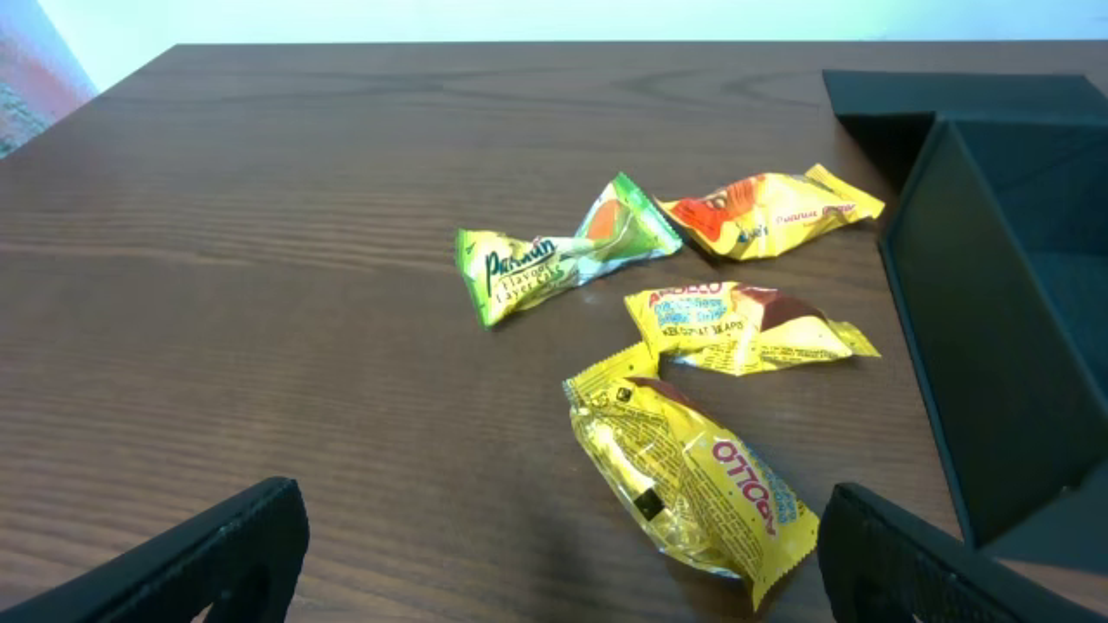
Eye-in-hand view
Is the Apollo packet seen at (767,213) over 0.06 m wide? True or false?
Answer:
false
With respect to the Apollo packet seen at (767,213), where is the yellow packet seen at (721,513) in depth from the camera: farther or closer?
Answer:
closer
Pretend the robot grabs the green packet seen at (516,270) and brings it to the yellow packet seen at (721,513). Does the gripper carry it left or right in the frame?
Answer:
right
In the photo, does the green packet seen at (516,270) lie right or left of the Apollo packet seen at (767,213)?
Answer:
left
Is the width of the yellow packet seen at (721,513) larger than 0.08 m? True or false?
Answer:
false
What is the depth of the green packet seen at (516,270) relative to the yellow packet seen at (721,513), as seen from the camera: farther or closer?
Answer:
farther
